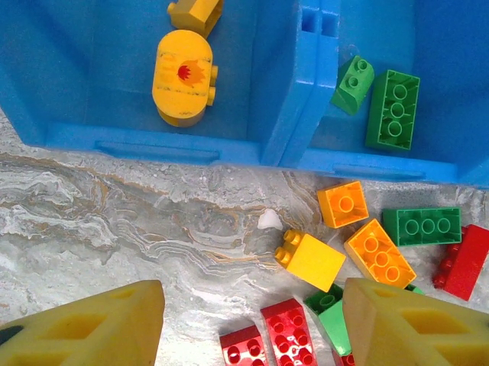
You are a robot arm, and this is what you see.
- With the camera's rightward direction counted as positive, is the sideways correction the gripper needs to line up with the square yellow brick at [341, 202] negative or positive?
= positive
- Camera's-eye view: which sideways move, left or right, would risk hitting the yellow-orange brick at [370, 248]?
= right
